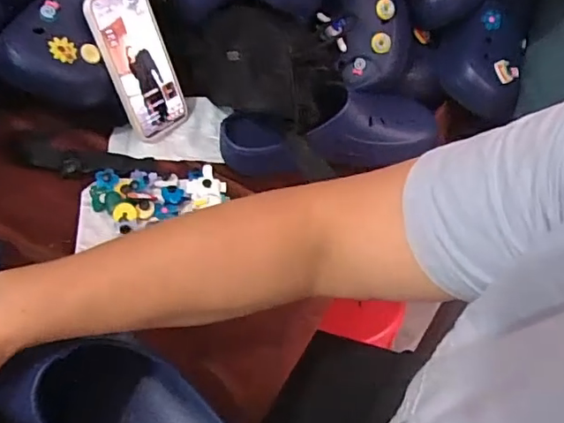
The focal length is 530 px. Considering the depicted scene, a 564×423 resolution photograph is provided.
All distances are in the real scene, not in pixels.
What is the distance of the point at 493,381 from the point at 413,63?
571 mm

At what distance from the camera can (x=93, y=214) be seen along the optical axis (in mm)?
570

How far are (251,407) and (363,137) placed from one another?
32.3 centimetres

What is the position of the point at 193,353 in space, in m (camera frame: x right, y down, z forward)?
(-0.078, 0.125, 0.468)

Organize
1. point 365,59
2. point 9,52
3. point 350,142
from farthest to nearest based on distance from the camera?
point 365,59 > point 350,142 > point 9,52

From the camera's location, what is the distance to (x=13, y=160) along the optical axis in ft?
2.020

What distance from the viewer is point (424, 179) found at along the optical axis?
12.06 inches

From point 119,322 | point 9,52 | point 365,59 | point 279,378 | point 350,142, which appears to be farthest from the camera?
point 365,59

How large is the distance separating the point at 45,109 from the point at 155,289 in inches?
15.71

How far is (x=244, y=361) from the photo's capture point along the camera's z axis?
47.5 centimetres

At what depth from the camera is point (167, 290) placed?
35.8 cm

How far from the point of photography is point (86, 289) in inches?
13.62

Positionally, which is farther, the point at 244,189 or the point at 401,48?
the point at 401,48

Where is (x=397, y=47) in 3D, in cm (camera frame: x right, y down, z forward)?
(15.2, -21.6, 70.0)

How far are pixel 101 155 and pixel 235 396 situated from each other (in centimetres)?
31.3

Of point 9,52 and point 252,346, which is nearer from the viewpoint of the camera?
point 252,346

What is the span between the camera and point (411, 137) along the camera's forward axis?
638 mm

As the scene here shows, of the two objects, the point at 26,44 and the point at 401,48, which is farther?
the point at 401,48

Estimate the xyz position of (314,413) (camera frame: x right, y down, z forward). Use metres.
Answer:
(0.030, 0.185, 0.484)

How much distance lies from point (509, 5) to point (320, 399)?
547 millimetres

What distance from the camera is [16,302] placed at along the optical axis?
13.26 inches

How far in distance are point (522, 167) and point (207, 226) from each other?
205 millimetres

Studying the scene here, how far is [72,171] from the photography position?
0.601 m
